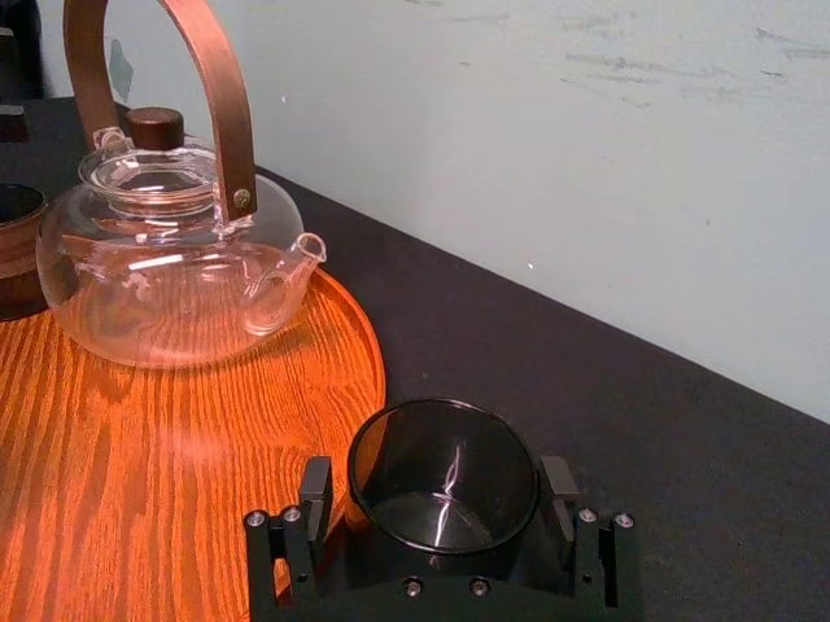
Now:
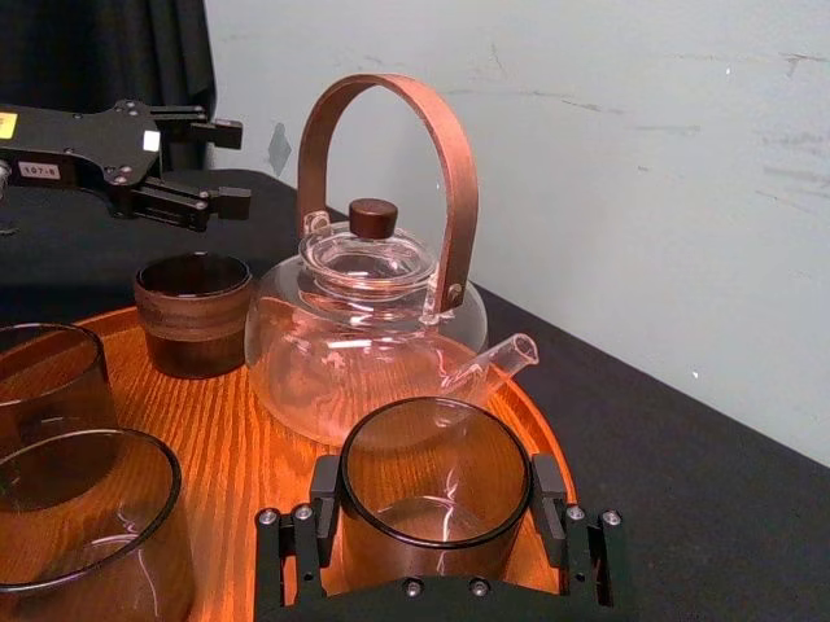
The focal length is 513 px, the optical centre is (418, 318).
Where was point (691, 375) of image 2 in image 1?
[527, 266]
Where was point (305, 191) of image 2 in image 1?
[86, 104]
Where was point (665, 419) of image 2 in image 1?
[498, 310]
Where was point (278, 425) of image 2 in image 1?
[93, 357]
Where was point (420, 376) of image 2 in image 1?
[228, 287]
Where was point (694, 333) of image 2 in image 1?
[525, 227]
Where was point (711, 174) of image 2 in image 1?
[523, 64]
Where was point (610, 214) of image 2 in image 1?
[441, 114]
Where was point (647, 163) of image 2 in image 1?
[468, 58]
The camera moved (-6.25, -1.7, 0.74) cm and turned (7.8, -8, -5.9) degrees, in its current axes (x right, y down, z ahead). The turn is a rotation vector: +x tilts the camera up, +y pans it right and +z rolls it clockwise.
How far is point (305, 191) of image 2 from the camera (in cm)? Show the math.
In image 1: (86, 104)
Lens distortion: small
Without the rotation = (86, 104) rotated by (-7.8, 8, 5.9) degrees = (209, 169)
Disparity in x = 209 - 305 = -96 px
Pixels from centre = 209 - 418 = -209 px
Depth = (focal length * move right - pixels from centre * move ahead) / disparity = (513 * (-6.25) - (-209) * 0.74) / (-96) = (-3206.25 - (-154.66)) / (-96) = -3051.59 / (-96) = 31.8 cm
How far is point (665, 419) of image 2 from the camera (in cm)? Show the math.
In image 1: (498, 310)
Lens distortion: small
Without the rotation = (498, 310) rotated by (-7.8, 8, 5.9) degrees = (571, 393)
Disparity in x = 571 - 665 = -94 px
Pixels from centre = 571 - 418 = 153 px
Depth = (focal length * move right - pixels from centre * move ahead) / disparity = (513 * (-6.25) - 153 * 0.74) / (-94) = (-3206.25 - 113.22) / (-94) = -3319.47 / (-94) = 35.3 cm
